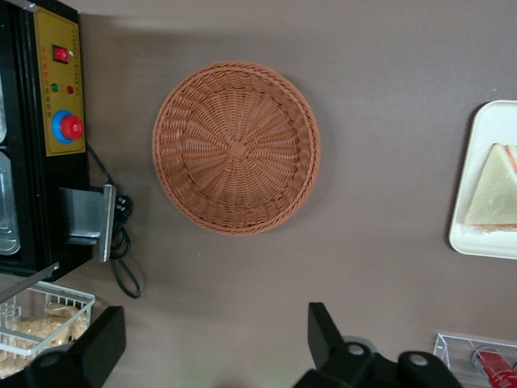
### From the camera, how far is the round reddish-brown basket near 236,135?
Approximately 0.569 m.

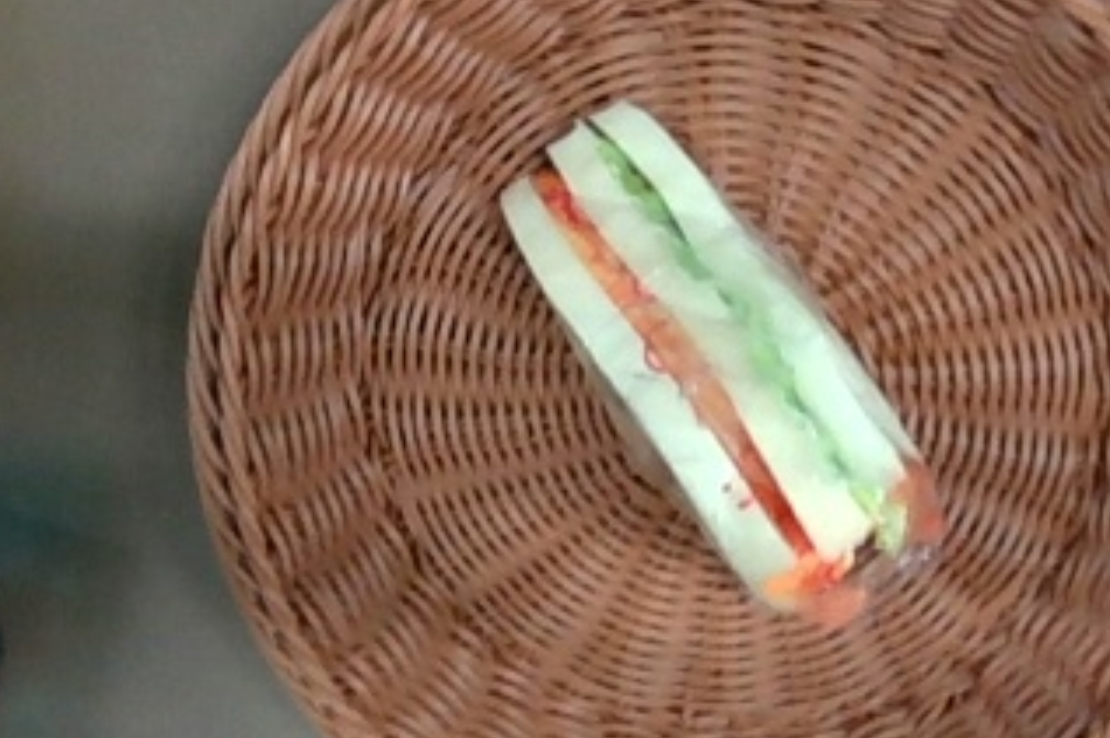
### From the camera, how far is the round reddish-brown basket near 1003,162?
Approximately 0.382 m.

